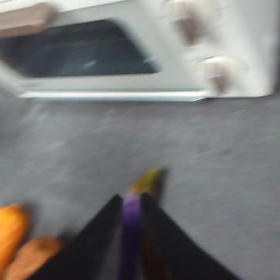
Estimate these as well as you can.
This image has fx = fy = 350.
- point-to-point distance the eggplant at pixel x=144, y=183–the spot at x=205, y=67: 5 in.
- distance between the spot at x=105, y=69 and the spot at x=44, y=130: 7 in.
- the eggplant at pixel x=144, y=183 camera distance: 15 in.
- depth reading for the spot at x=44, y=130: 20 in.
- estimated depth of the spot at x=228, y=162: 14 in.
- Euclidean the spot at x=122, y=238–the spot at x=137, y=57: 10 in.
- the spot at x=277, y=239 camera depth: 12 in.
